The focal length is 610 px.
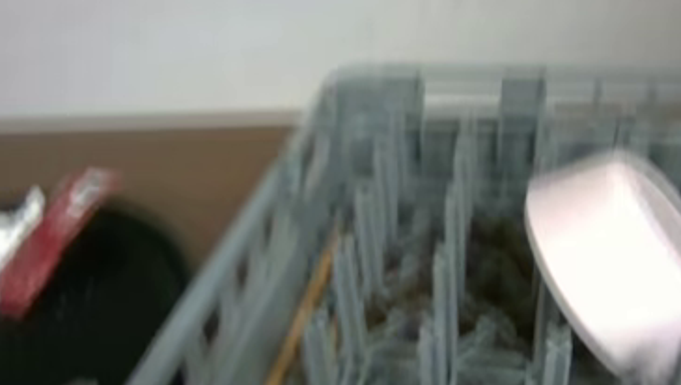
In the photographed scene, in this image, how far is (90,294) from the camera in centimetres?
45.0

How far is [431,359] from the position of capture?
10.51 inches

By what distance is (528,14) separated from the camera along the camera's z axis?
23.10 inches

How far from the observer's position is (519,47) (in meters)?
0.606

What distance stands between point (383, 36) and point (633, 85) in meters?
0.257

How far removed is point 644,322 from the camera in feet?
0.850

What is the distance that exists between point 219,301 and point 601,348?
182mm

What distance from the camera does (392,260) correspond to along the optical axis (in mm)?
430

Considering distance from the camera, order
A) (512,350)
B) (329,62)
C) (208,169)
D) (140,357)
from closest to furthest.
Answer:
1. (512,350)
2. (140,357)
3. (208,169)
4. (329,62)

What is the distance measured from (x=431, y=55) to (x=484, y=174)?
18.9 cm

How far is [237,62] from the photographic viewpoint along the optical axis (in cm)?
65.8

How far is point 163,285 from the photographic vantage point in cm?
44.8

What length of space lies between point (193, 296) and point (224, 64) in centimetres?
42.3

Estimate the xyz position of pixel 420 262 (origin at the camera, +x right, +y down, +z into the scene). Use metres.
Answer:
(0.056, 0.048, 0.415)

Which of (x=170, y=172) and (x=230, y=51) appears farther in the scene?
(x=230, y=51)

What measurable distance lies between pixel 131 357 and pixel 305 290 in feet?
0.382

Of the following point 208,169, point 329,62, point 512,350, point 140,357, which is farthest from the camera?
point 329,62

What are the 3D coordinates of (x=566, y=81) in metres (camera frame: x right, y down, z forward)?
(0.180, -0.089, 0.469)

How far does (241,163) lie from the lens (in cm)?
59.8

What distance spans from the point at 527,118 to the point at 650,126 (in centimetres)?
9.2

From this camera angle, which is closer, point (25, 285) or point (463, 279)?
point (463, 279)

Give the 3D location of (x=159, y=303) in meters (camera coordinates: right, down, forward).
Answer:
(-0.124, 0.077, 0.432)

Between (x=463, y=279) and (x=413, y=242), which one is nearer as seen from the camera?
(x=463, y=279)
